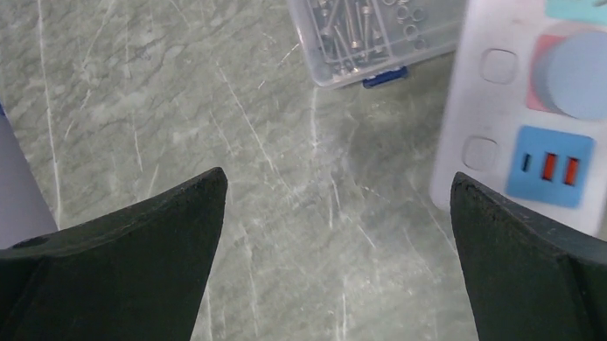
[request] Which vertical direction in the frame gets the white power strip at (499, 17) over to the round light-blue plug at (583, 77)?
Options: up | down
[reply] down
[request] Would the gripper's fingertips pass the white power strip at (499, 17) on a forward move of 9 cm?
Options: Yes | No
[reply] Yes
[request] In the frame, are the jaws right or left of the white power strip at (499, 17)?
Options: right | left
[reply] left
